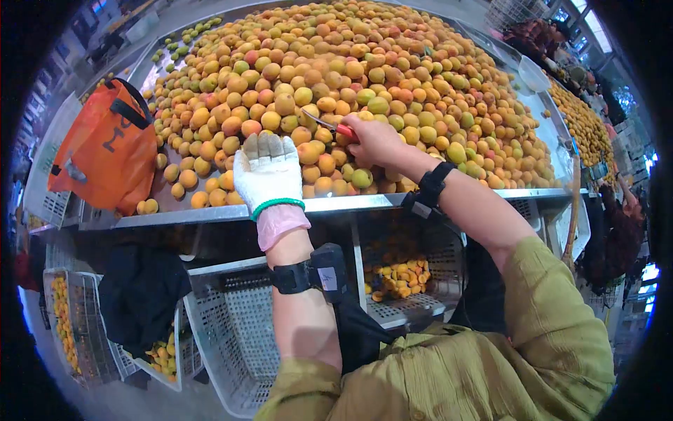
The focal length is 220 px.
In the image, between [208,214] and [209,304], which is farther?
[209,304]

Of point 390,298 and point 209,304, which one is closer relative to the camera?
point 209,304

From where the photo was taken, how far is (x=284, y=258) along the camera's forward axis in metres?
0.25

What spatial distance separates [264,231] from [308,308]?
0.362 ft

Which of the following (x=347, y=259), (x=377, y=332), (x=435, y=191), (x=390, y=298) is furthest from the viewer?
(x=390, y=298)

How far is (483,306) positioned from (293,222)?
0.46 meters

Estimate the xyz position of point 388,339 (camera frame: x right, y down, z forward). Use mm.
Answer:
(108, 256, 375)

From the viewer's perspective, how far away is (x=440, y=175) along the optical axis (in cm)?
28.5

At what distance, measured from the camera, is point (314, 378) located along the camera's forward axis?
20.5 cm

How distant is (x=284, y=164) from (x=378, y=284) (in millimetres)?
634

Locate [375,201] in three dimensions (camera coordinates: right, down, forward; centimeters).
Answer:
(7.4, -2.4, 40.0)

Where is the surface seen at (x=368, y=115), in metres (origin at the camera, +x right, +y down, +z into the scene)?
(0.064, -0.192, 0.390)

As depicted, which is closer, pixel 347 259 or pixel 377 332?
pixel 377 332

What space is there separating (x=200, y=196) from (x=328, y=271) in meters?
0.34

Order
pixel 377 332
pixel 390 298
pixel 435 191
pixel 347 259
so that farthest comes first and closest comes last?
1. pixel 390 298
2. pixel 347 259
3. pixel 377 332
4. pixel 435 191

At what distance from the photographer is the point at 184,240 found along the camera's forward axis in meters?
0.53

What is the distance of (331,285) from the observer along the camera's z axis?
0.24 metres

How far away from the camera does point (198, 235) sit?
0.54 metres

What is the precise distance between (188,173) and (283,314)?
375 mm

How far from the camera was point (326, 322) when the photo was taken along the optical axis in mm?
260

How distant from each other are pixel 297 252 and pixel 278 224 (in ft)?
0.13

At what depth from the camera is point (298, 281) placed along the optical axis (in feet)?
0.82

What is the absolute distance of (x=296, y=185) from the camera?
0.908 ft
